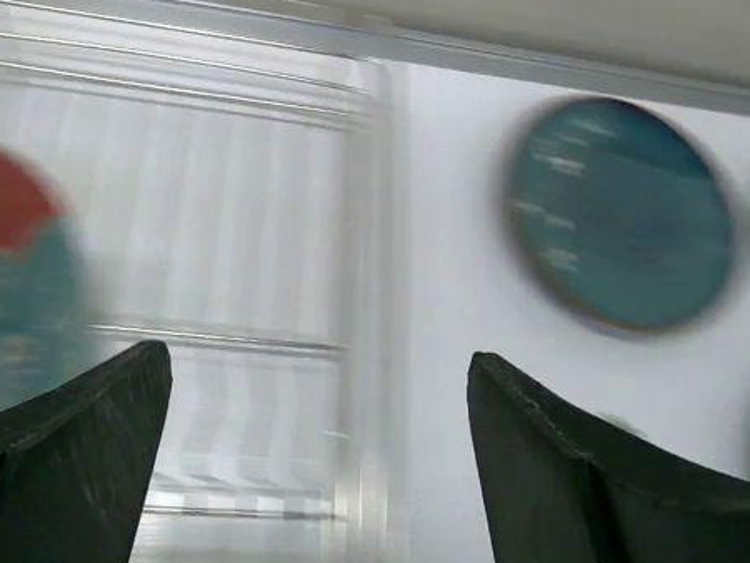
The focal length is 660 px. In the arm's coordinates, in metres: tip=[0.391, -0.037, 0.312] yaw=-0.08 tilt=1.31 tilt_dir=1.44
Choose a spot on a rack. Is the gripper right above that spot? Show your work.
Rack: pixel (210, 132)
Going straight down, the gripper lands at: (243, 500)
Gap right in the picture ≈ -0.046 m
Gap up in the picture ≈ 0.268 m
Picture right, in the arm's axes = (cos(yaw), sin(yaw)) = (cos(-0.08), sin(-0.08)) = (0.997, -0.080)
Picture up, in the arm's axes = (-sin(yaw), cos(yaw)) = (0.080, 0.997)
Move = gap right × picture right + gap up × picture up = -0.046 × (0.997, -0.080) + 0.268 × (0.080, 0.997) = (-0.024, 0.271) m
New position = tip + move = (0.391, -0.037) + (-0.024, 0.271) = (0.367, 0.234) m
Length of the move = √((-0.024)² + 0.271²) = 0.272 m
Lined up (within 0.02 m)? 0.272 ≥ 0.02, so no
